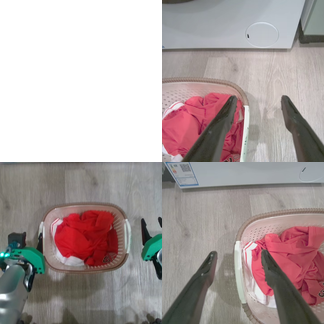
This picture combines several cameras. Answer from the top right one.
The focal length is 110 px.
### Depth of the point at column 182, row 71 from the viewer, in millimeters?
490 mm

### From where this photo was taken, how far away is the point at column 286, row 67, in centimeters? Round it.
41 cm

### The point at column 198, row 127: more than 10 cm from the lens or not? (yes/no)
yes

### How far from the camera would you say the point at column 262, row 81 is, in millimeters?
406 mm

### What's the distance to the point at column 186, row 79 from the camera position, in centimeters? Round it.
28 cm

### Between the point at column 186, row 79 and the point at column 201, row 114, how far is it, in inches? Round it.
4 in

